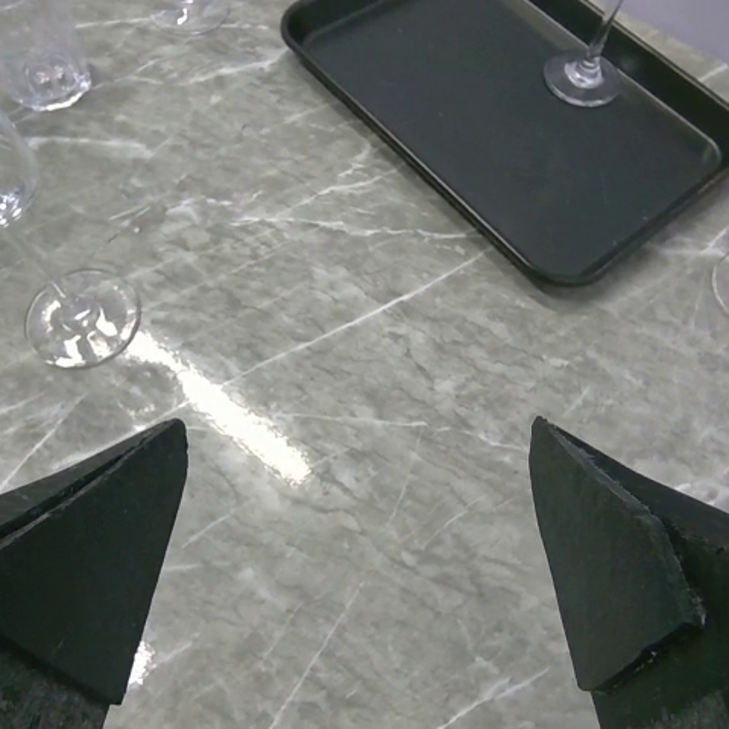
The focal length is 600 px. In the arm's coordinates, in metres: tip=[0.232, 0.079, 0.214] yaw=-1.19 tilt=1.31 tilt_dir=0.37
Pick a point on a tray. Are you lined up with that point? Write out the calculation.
Tray: pixel (568, 186)
Where the gripper would land, going straight down: (360, 549)
Error right in the image ≈ 0.156 m
Error up in the image ≈ 0.269 m
Image right, in the arm's axes = (cos(yaw), sin(yaw)) = (cos(-1.19), sin(-1.19)) = (0.372, -0.928)
Image up, in the arm's axes = (-sin(yaw), cos(yaw)) = (0.928, 0.372)
Move = error right × image right + error up × image up = 0.156 × (0.372, -0.928) + 0.269 × (0.928, 0.372) = (0.308, -0.045) m
New position = tip + move = (0.232, 0.079) + (0.308, -0.045) = (0.540, 0.034) m
Length of the move = √(0.308² + (-0.045)²) = 0.311 m
Lined up (within 0.02 m)? 0.311 ≥ 0.02, so no
